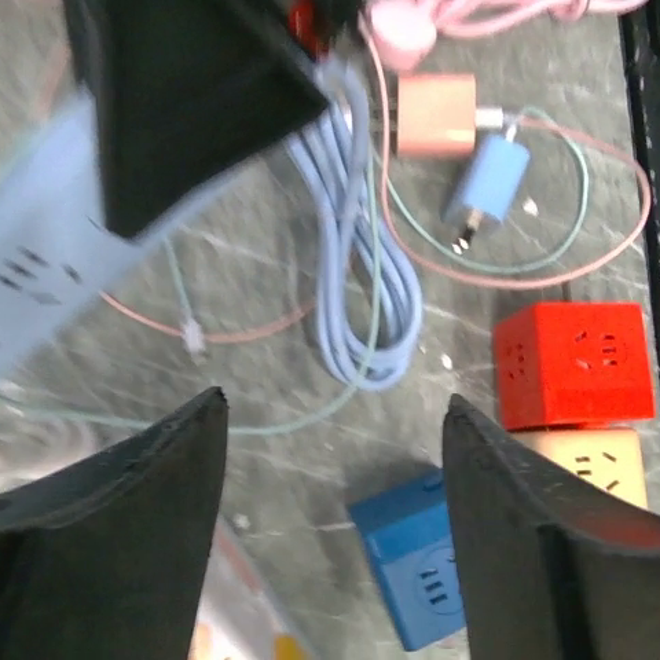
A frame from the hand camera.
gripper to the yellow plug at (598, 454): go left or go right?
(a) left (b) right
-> (b)
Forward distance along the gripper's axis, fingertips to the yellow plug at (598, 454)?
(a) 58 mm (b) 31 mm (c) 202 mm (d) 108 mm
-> (a)
